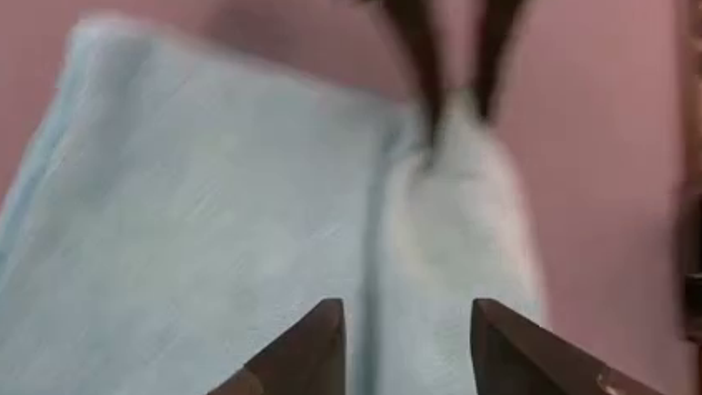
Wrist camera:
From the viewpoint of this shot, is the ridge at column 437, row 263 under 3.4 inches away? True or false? False.
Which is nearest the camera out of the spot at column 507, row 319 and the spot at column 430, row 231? The spot at column 507, row 319.
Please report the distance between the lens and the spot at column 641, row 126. 11.2 inches.
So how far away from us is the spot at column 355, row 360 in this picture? 7.1 inches.
